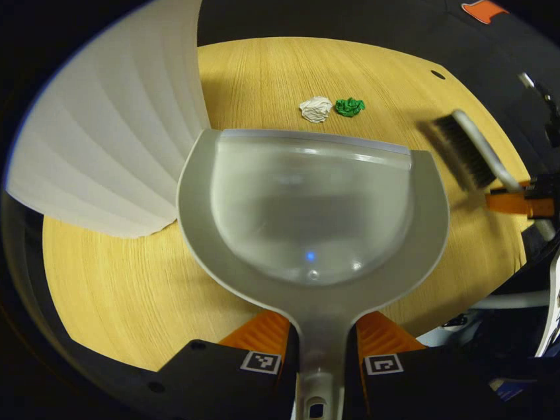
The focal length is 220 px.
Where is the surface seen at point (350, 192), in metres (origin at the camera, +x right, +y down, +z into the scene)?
(0.052, -0.015, 0.151)

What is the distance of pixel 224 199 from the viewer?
0.15m

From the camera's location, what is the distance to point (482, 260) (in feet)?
0.56

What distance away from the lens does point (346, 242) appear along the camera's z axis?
0.469 feet

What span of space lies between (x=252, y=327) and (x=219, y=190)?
0.359 feet

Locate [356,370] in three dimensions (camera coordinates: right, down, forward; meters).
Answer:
(0.026, 0.071, 0.056)

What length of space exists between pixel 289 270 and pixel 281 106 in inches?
8.60

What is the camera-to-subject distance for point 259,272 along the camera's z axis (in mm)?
137

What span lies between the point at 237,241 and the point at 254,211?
0.03 meters

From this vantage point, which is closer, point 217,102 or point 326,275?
point 326,275

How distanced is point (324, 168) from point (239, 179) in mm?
65

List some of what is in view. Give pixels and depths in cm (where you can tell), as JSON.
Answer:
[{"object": "white crumpled wad", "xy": [315, 109], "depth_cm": 21.3}, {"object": "green crumpled wad", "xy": [350, 106], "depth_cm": 21.8}, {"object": "broom", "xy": [473, 151]}]

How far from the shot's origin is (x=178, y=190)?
0.12 meters

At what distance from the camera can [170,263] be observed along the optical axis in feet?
0.58

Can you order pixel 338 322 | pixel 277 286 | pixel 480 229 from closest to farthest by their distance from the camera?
pixel 338 322, pixel 277 286, pixel 480 229

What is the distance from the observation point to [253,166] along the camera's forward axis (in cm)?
15.8

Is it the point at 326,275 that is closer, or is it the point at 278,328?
the point at 278,328

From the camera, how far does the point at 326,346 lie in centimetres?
8.1
